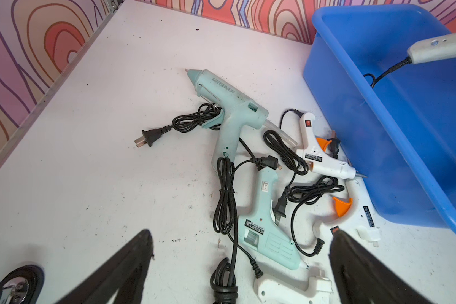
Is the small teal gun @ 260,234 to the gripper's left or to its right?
I'd say right.
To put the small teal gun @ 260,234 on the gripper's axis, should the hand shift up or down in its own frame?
You'd move down.
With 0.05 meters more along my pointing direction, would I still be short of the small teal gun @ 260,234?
yes
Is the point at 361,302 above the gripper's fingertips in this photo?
No.
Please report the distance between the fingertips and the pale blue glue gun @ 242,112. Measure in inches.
10 inches, roughly.
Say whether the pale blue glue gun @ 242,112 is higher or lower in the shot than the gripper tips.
In the shot, the pale blue glue gun @ 242,112 appears higher than the gripper tips.
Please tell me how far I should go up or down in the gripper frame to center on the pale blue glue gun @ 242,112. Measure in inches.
You'd move 1 inch down.
